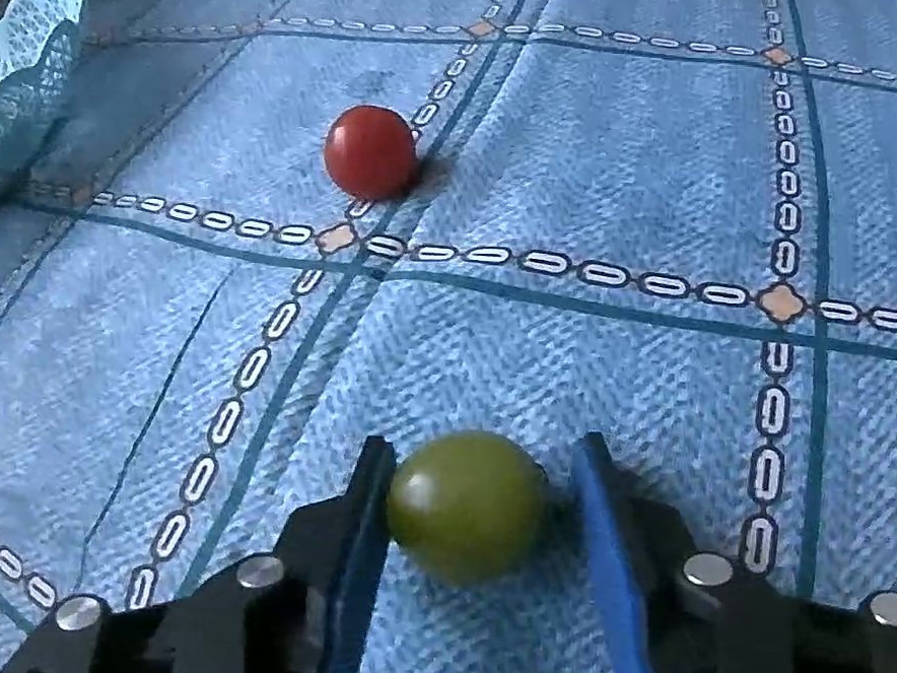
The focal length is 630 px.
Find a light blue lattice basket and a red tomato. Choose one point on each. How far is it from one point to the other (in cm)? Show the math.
Light blue lattice basket: pixel (30, 32), depth ≈ 28.3 cm
Red tomato: pixel (368, 152), depth ≈ 17.9 cm
Difference across the image ≈ 27.0 cm
Depth difference = 28.3 - 17.9 = 10.4 cm
Distance = √(difference across the image² + depth difference²) = √(27.0² + 10.4²) = 28.9 cm
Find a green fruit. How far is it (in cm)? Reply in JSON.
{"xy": [470, 495], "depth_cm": 10.3}
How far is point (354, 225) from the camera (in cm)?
18.5
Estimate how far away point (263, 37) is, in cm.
27.6
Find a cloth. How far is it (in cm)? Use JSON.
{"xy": [876, 244], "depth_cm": 15.5}
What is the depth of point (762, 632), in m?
0.06
